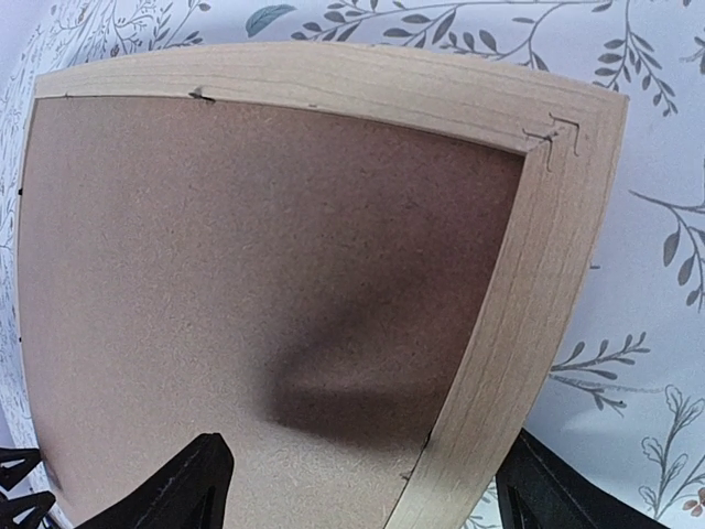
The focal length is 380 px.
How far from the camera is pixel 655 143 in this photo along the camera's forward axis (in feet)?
0.233

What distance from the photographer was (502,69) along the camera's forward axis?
73 mm

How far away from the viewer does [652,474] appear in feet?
0.242

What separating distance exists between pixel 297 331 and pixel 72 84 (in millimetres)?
175

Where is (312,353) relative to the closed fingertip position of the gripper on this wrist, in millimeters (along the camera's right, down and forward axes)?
(-13, -27, 10)

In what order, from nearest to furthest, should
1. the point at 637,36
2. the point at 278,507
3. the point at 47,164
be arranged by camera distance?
1. the point at 637,36
2. the point at 278,507
3. the point at 47,164

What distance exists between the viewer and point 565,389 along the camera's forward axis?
0.284 ft

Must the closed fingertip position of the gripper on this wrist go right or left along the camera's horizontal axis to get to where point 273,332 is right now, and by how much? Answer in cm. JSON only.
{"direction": "left", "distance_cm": 2.5}

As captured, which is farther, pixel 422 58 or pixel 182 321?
pixel 182 321

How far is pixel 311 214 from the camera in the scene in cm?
9.9

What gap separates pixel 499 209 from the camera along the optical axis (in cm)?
8.1

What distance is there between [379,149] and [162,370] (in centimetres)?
11.5

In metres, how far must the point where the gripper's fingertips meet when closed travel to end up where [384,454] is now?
0.009

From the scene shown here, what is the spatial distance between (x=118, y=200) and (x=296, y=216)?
8.8 cm

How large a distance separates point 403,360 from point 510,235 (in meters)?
0.041

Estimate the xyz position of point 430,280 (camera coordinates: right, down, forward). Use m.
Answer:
(0.018, 0.004, 0.089)

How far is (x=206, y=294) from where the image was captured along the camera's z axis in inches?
4.57

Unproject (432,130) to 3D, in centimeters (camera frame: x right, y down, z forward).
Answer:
(1.8, -3.1, 8.3)

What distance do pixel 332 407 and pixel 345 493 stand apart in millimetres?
32

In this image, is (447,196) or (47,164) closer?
(447,196)

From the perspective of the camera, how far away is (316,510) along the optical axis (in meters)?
0.110

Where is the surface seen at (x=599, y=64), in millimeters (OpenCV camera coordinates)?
(64, -52, 75)

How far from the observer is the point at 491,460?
0.081 meters

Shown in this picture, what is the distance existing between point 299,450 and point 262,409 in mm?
18

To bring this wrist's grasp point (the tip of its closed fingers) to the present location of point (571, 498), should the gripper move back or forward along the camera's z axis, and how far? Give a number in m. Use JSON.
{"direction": "back", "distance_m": 0.039}

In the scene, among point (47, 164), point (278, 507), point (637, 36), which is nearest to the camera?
point (637, 36)
